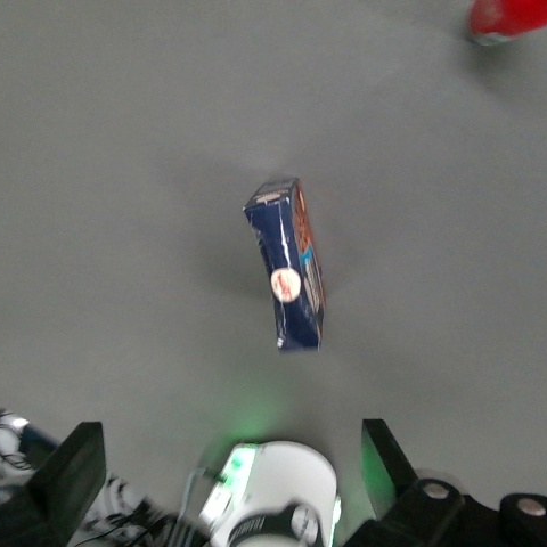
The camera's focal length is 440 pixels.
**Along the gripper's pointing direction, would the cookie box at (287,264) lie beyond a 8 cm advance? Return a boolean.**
True

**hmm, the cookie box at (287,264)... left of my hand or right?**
right

